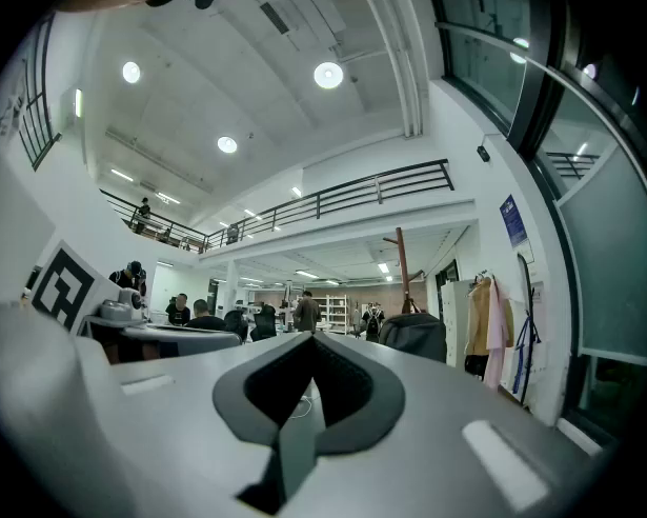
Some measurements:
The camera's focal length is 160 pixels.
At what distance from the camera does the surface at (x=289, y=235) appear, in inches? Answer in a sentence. The surface at (x=289, y=235) is at a depth of 124.2 inches.
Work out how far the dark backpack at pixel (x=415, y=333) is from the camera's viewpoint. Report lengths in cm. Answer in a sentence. The camera sees the dark backpack at pixel (x=415, y=333) at a depth of 59.5 centimetres.
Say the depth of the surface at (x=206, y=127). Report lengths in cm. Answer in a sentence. Measured from the camera, the surface at (x=206, y=127) is 314.6 centimetres away.
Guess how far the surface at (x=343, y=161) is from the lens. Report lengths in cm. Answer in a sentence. Relative to the camera, the surface at (x=343, y=161) sits at a depth of 348.4 centimetres.
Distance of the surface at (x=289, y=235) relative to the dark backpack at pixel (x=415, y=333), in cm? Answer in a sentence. The Euclidean distance from the dark backpack at pixel (x=415, y=333) to the surface at (x=289, y=235) measures 288.8 centimetres.
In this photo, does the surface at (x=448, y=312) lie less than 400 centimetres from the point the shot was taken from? yes
